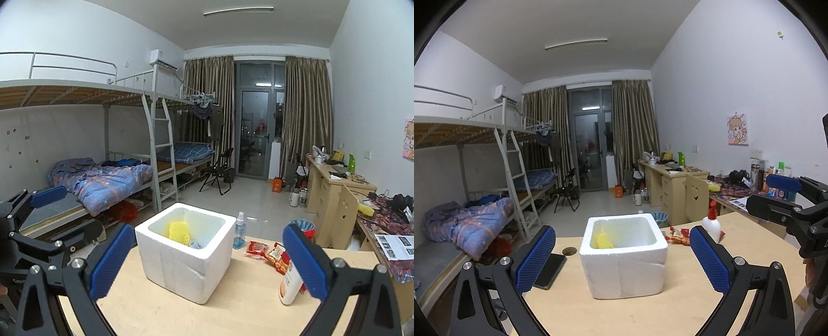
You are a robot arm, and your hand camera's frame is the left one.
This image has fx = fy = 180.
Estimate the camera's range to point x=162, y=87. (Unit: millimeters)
3349 mm
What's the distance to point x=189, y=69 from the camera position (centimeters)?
381.2 cm
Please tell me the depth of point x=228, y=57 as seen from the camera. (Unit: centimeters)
338.5 cm
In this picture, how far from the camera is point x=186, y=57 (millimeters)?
3786 mm
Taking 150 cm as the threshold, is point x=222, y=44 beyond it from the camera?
yes
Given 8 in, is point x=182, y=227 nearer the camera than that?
no
